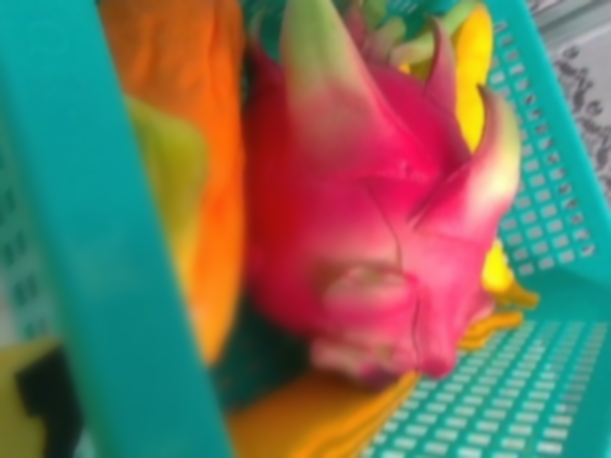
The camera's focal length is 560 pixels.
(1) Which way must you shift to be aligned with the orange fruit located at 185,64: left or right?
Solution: left
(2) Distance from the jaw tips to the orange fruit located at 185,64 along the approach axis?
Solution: 9.6 centimeters
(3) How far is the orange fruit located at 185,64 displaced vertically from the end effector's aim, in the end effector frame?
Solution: 2.6 centimeters up
